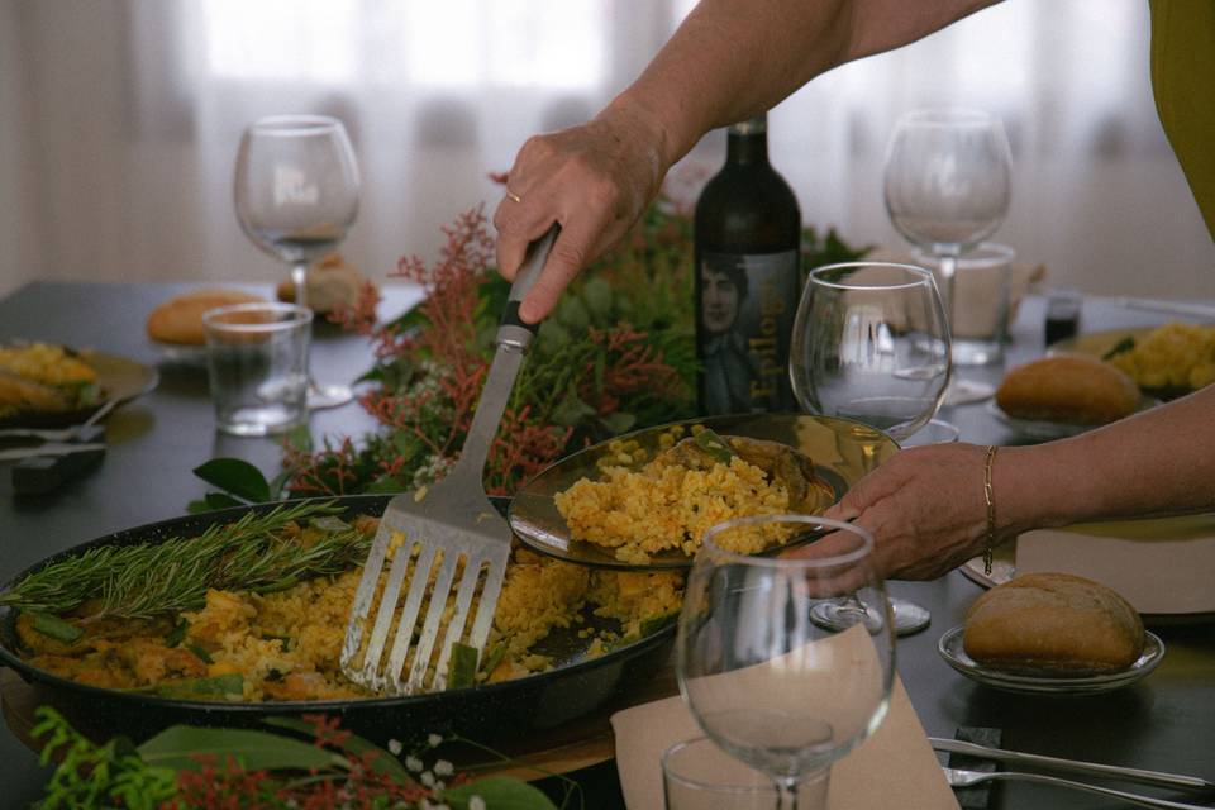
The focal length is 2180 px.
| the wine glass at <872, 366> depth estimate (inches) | 51.7 |
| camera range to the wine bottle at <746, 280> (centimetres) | 152.1 |
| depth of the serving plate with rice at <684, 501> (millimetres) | 1200 |
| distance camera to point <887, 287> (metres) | 1.313 |
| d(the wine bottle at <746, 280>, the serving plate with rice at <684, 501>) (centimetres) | 35.4 |
